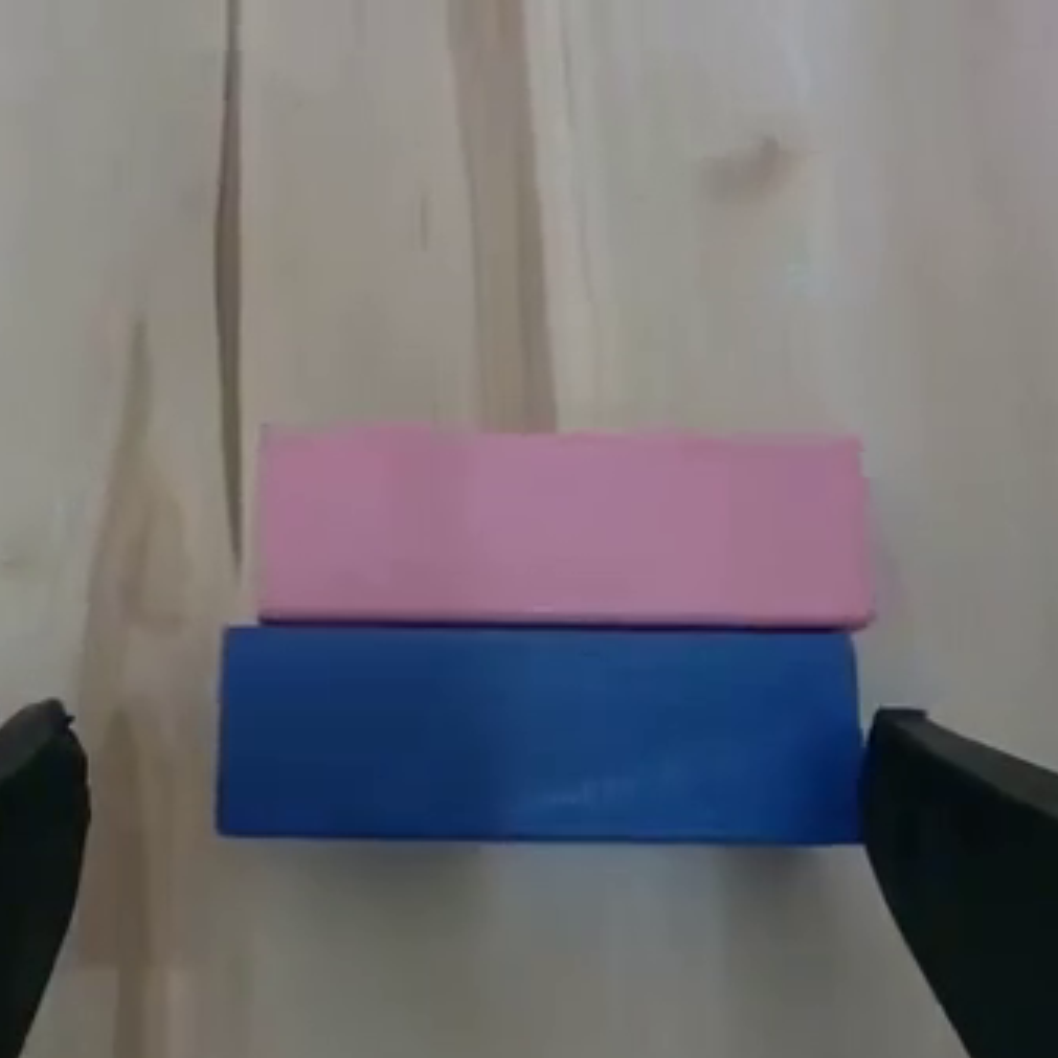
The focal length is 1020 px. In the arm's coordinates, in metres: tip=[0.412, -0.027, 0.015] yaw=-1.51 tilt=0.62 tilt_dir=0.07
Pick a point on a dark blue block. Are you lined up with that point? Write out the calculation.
Dark blue block: at (538, 733)
Spot straight below the gripper: (477, 758)
Offset right in the picture ≈ 0.006 m
Offset up in the picture ≈ 0.003 m
Picture right, in the arm's axes = (cos(yaw), sin(yaw)) = (cos(-1.51), sin(-1.51)) = (0.061, -0.998)
Picture up, in the arm's axes = (-sin(yaw), cos(yaw)) = (0.998, 0.061)
Move = offset right · picture right + offset up · picture up = 0.006 · (0.061, -0.998) + 0.003 · (0.998, 0.061) = (0.003, -0.006) m
Goal = tip + move = (0.412, -0.027) + (0.003, -0.006) = (0.415, -0.033) m
Distance to move = √(0.003² + (-0.006)²) = 0.007 m
Lined up (within 0.02 m)? 0.007 < 0.02, so yes
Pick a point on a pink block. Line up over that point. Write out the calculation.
Pink block: at (560, 525)
Spot straight below the gripper: (477, 758)
Offset right in the picture ≈ 0.010 m
Offset up in the picture ≈ 0.027 m
Picture right, in the arm's axes = (cos(yaw), sin(yaw)) = (cos(-1.51), sin(-1.51)) = (0.061, -0.998)
Picture up, in the arm's axes = (-sin(yaw), cos(yaw)) = (0.998, 0.061)
Move = offset right · picture right + offset up · picture up = 0.010 · (0.061, -0.998) + 0.027 · (0.998, 0.061) = (0.028, -0.008) m
Goal = tip + move = (0.412, -0.027) + (0.028, -0.008) = (0.440, -0.035) m
Distance to move = √(0.028² + (-0.008)²) = 0.029 m
Lined up to begin with (within 0.02 m)? 0.029 ≥ 0.02, so no
